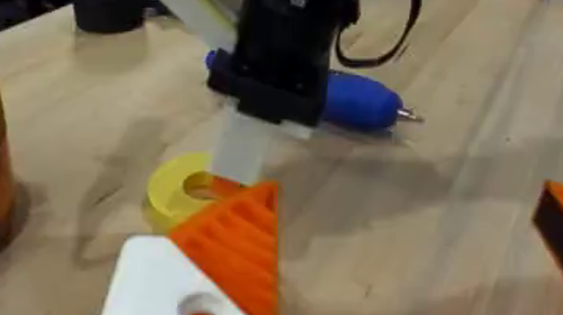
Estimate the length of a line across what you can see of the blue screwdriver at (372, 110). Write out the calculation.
Actual span ≈ 4.5 cm
Edge pixels: (369, 130), (379, 81)
Span in the image = √((379 - 369)² + (130 - 81)²) = 50 px
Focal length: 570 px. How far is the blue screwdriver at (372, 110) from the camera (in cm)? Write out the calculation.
Distance from the camera = focal length · actual span / span in the image = 570 · 4.5 / 50 = 51.3 cm
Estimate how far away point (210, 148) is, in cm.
50.2
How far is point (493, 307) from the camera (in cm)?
36.7
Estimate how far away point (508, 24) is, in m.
0.767
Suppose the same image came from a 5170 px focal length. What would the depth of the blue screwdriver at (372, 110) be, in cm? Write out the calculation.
Distance from the camera = focal length · actual span / span in the image = 5170 · 4.5 / 50 = 465.3 cm
